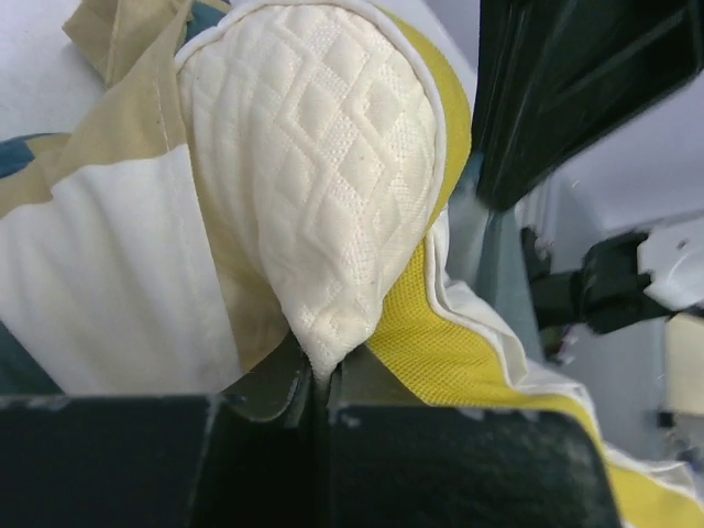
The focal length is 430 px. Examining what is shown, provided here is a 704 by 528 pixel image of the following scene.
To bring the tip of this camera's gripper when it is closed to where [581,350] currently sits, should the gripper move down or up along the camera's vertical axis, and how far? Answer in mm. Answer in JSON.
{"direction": "down", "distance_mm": 97}

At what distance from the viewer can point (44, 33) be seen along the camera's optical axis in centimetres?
23.0

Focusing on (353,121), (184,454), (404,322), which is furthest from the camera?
(404,322)

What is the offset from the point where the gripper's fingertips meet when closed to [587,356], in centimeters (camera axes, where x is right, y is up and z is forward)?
(34.5, -10.8, 46.2)

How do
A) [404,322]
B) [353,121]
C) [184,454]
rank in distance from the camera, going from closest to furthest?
[184,454] → [353,121] → [404,322]

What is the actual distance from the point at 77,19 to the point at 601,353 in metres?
0.722

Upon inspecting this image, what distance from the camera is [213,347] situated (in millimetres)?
127

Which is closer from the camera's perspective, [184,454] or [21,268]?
[184,454]

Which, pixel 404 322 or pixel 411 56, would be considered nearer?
pixel 411 56

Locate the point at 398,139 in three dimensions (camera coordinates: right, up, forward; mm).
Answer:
(12, 30, 102)

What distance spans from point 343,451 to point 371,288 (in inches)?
2.77

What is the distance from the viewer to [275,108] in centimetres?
10.2

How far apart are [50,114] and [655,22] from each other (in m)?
0.268

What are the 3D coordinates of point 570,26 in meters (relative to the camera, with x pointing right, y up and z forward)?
(0.066, 0.073, 0.128)

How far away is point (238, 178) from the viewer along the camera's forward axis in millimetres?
112

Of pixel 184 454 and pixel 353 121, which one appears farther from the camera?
pixel 353 121

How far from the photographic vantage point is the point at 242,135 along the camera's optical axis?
0.108 metres

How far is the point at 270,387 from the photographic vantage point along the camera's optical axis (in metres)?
0.081

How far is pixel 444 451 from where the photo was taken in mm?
31

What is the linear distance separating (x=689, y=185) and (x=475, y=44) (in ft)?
1.336

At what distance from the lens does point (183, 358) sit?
127mm

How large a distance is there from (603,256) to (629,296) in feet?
0.164

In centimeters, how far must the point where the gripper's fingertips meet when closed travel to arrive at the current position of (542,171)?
8.9

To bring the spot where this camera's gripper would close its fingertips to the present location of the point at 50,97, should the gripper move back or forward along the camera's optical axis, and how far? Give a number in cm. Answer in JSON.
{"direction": "forward", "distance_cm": 7.6}

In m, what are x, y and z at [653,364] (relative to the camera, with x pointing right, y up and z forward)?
(0.577, -0.181, 0.810)

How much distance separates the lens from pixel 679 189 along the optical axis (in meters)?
0.675
